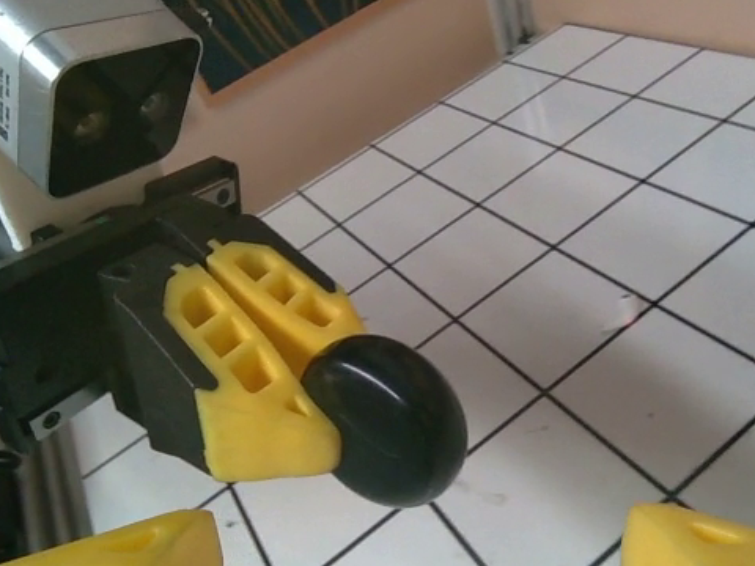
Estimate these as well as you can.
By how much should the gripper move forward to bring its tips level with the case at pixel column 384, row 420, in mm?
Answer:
The case at pixel column 384, row 420 is 56 millimeters ahead.
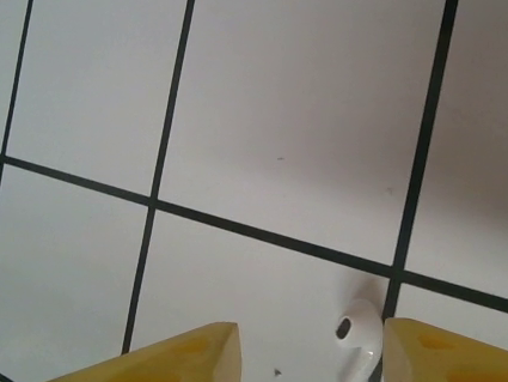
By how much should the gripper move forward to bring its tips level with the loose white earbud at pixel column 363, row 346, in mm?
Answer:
The loose white earbud at pixel column 363, row 346 is 38 millimeters ahead.
